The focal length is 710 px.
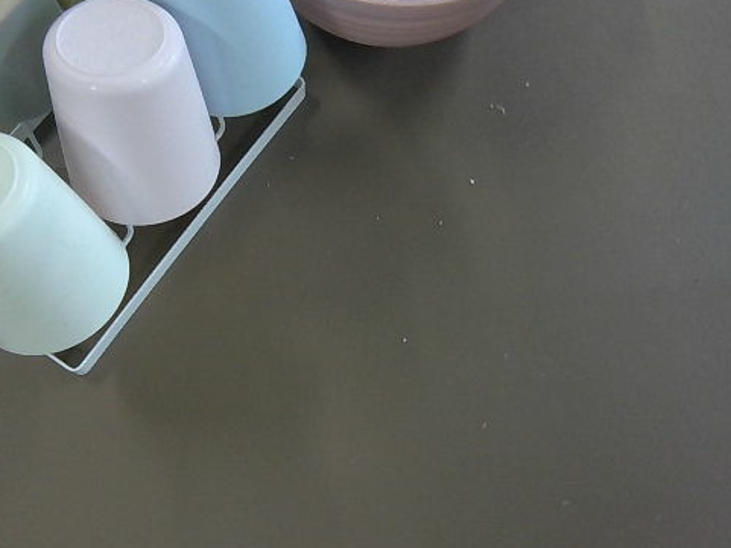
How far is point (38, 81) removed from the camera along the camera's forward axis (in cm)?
34.9

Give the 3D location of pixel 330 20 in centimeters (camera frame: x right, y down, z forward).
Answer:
(-2.1, -15.0, 41.7)

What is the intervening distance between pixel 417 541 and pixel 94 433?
0.188m

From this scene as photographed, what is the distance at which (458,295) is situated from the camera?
42.8 cm

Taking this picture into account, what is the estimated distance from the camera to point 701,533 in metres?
0.398

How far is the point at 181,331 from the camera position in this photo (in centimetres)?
41.0

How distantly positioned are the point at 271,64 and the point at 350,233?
122mm

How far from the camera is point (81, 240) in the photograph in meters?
0.294

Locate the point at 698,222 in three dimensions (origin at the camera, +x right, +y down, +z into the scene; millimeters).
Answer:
(207, -32, 453)

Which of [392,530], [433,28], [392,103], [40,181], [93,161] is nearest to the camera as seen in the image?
[40,181]

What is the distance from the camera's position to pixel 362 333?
1.370ft

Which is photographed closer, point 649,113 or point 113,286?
point 113,286

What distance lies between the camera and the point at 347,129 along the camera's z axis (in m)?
0.456

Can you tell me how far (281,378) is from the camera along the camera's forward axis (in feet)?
1.333

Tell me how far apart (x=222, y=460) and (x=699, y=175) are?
0.344 metres

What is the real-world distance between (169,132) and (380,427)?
201 mm

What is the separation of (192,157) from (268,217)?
0.111m

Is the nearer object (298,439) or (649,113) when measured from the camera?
(298,439)

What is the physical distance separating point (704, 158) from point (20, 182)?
1.330 ft

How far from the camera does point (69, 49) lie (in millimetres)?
284

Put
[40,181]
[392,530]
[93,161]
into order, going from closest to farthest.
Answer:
[40,181]
[93,161]
[392,530]

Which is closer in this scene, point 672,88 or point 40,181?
point 40,181

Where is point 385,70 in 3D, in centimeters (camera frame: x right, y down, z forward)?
(1.3, -13.5, 47.0)
